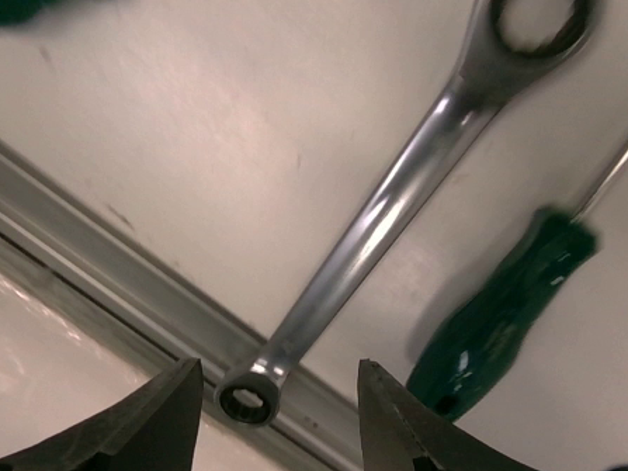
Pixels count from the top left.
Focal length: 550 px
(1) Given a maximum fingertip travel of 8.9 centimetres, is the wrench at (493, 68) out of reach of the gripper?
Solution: Yes
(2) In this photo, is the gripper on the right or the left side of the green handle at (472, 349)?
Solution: Left
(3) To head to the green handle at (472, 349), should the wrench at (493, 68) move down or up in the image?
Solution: Down
